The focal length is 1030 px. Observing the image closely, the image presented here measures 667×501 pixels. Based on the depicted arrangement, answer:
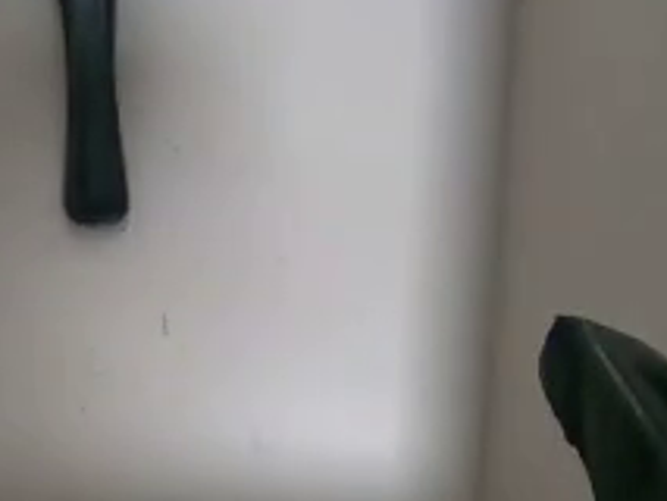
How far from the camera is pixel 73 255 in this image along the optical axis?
0.316 m

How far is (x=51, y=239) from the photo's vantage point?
315 mm

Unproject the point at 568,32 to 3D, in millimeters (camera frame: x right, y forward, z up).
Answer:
(65, 330, 62)

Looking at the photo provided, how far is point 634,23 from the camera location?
297 mm

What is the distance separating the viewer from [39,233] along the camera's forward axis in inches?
12.38

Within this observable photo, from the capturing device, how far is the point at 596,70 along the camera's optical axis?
313 millimetres

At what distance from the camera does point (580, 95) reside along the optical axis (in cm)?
31.8

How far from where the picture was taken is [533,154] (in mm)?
341

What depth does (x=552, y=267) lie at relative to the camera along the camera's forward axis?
324 mm

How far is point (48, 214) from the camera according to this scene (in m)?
0.318
